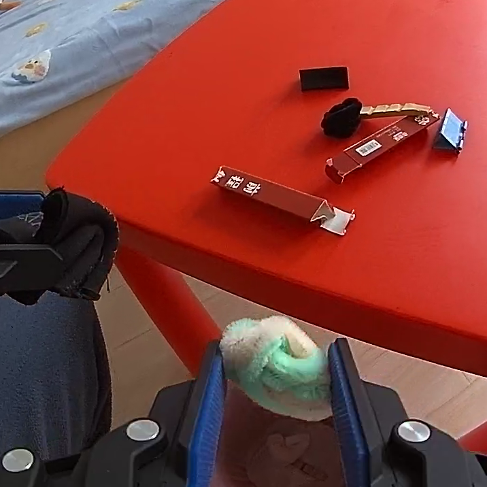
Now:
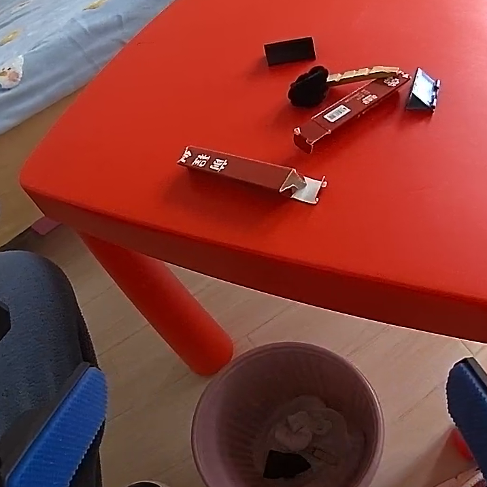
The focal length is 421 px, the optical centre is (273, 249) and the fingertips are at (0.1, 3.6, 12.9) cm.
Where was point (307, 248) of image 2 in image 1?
[331, 277]
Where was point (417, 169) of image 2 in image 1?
[440, 208]
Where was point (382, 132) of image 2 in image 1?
[410, 169]
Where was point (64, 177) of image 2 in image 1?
[91, 181]
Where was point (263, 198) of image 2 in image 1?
[293, 225]
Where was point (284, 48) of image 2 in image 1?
[318, 75]
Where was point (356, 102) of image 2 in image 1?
[388, 138]
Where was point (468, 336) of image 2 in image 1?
[470, 369]
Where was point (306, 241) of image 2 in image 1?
[331, 271]
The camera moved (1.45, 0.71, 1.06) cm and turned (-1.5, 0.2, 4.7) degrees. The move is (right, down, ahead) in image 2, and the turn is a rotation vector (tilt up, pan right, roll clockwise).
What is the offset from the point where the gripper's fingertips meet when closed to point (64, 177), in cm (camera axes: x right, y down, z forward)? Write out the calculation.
In image 1: (91, 181)
Lens distortion: too large to triangulate
Depth ≈ 30.2 cm
Right of the camera ≈ -16.6 cm
Down from the camera ≈ -5.8 cm
From the fingertips = (right, down, depth) - fingertips = (-16.6, -5.8, 30.2) - (0.1, 3.6, 12.9) = (-16.7, -9.4, 17.3) cm
Would the fingertips close on that exact spot? no
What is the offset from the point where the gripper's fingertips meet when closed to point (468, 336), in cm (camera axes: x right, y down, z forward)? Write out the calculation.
In image 1: (470, 369)
Lens distortion: too large to triangulate
Depth ≈ 20.3 cm
Right of the camera ≈ 10.4 cm
Down from the camera ≈ 4.6 cm
From the fingertips = (right, down, depth) - fingertips = (10.4, 4.6, 20.3) - (0.1, 3.6, 12.9) = (10.3, 1.0, 7.4) cm
Would the fingertips close on that exact spot? no
